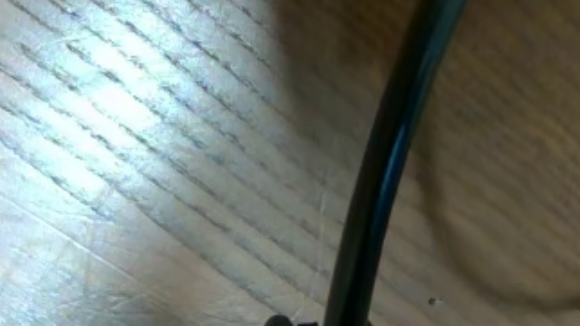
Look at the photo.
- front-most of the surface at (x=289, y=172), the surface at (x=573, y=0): surface at (x=573, y=0)
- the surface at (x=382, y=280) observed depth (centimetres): 15.0
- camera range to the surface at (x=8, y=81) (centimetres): 12.7
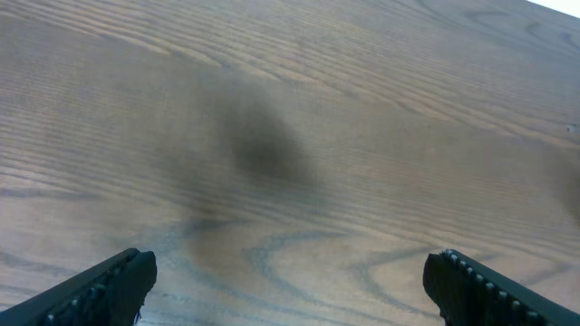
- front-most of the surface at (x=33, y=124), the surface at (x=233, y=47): surface at (x=33, y=124)
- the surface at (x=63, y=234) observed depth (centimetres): 25.6
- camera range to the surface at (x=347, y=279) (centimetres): 30.2
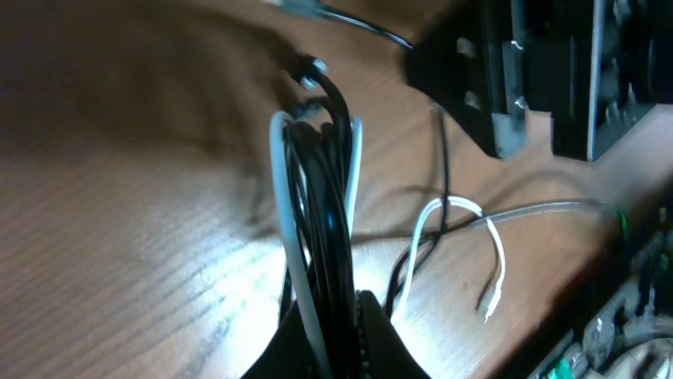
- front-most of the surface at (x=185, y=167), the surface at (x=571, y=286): surface at (x=185, y=167)
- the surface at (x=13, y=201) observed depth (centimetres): 15.3
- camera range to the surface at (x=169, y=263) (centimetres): 18.1
